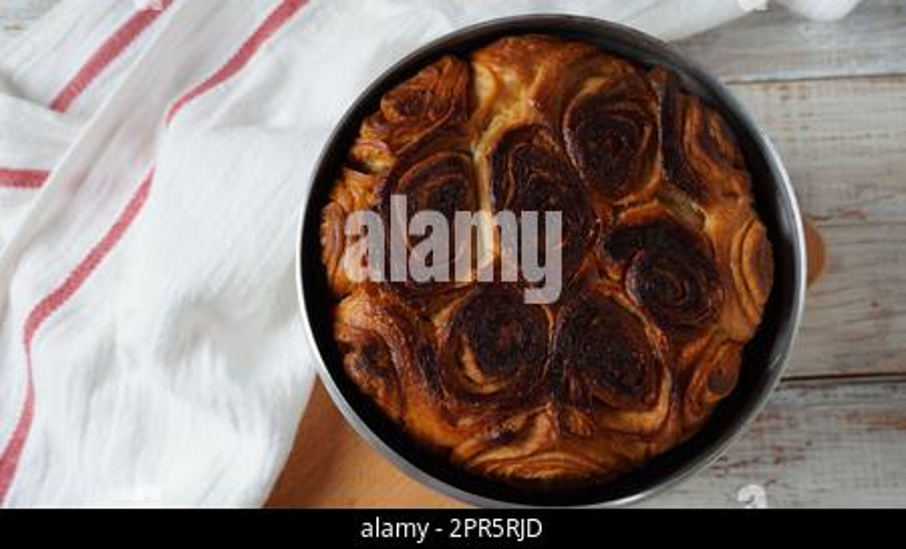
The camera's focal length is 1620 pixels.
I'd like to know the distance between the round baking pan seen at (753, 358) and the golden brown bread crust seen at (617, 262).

9.5 centimeters

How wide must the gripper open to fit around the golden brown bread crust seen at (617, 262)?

21.1 centimeters

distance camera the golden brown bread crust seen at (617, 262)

76.4 centimeters

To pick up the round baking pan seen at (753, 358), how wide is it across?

23.9 centimeters

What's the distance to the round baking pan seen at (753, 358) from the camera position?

80.4 centimeters

